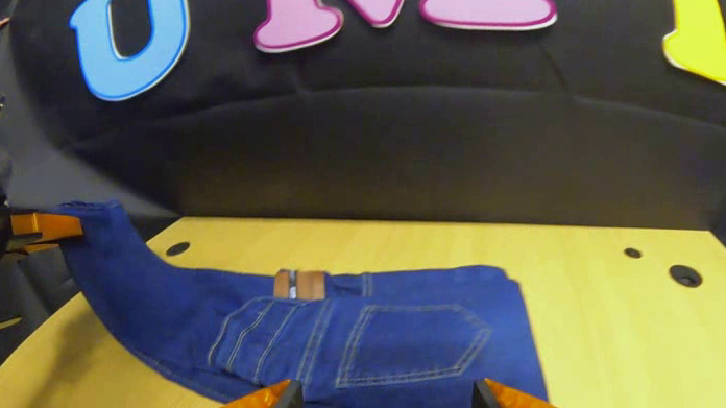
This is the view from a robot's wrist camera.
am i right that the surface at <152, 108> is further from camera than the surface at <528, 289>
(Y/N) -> Y
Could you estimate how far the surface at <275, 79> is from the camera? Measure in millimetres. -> 420
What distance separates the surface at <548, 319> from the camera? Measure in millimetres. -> 290
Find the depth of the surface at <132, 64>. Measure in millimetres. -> 435
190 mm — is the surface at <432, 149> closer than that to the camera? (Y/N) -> N
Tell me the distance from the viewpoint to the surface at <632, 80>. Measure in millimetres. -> 280
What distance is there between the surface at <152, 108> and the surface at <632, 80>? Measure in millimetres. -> 731
